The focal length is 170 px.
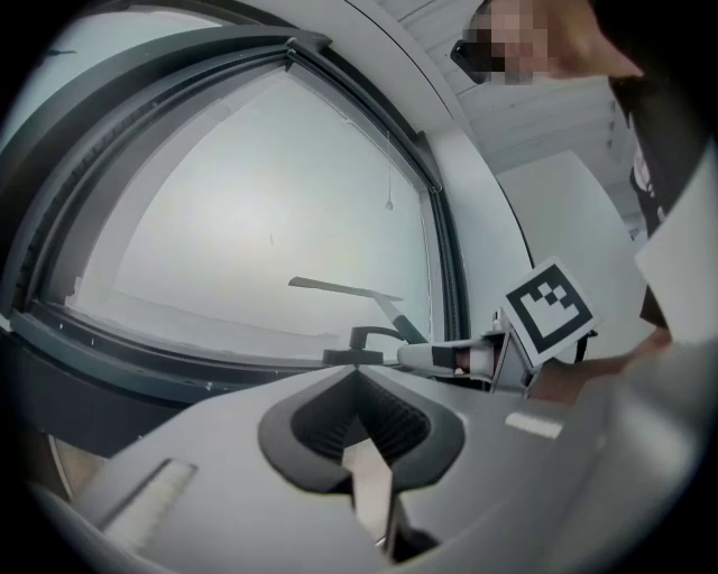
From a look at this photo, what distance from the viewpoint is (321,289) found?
10.51 inches

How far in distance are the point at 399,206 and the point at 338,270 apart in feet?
1.302

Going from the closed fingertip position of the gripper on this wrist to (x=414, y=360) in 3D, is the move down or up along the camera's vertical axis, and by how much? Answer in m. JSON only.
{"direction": "down", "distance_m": 0.023}

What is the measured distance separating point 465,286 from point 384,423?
0.611m

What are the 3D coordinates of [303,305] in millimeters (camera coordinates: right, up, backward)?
(-79, -26, -240)

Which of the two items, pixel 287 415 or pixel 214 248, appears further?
pixel 214 248

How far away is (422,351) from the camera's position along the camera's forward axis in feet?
0.521

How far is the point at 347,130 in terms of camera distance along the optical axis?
0.427 m

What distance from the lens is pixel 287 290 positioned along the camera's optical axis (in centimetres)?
22.7

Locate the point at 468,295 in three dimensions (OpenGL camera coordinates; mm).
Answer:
(403, -28, -555)

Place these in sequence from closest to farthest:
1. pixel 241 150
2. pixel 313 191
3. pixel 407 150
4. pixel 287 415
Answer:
pixel 287 415 → pixel 241 150 → pixel 313 191 → pixel 407 150

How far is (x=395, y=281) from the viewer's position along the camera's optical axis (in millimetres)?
428

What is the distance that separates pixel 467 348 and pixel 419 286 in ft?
1.369

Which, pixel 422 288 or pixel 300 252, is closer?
pixel 300 252

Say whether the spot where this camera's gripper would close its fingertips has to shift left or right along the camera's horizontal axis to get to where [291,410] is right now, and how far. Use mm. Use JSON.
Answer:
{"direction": "left", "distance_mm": 34}

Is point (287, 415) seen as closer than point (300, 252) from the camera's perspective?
Yes

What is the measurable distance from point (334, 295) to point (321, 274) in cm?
4.2

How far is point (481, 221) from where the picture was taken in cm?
57.1

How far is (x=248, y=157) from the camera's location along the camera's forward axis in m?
0.205

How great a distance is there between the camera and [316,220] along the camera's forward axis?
28.7 cm

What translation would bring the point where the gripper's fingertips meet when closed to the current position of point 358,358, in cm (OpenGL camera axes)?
(-0.7, -5.2, -13.3)

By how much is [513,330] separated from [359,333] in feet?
0.678

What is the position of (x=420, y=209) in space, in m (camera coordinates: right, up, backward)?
(0.282, 0.358, -0.703)

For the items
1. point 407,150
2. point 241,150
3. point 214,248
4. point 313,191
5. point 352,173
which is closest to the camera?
point 214,248

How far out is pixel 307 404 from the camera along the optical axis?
0.063 metres

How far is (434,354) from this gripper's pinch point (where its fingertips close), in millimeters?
75

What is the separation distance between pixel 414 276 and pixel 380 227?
0.190m
